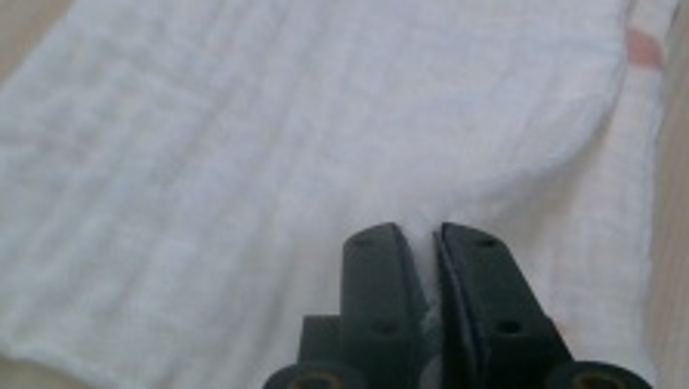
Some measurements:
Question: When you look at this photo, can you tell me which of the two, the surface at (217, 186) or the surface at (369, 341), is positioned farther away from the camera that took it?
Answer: the surface at (217, 186)

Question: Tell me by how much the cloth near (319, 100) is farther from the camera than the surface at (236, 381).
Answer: around 0.051 meters

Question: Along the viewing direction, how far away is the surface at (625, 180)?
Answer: around 0.163 meters

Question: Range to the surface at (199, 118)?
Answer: around 0.147 meters

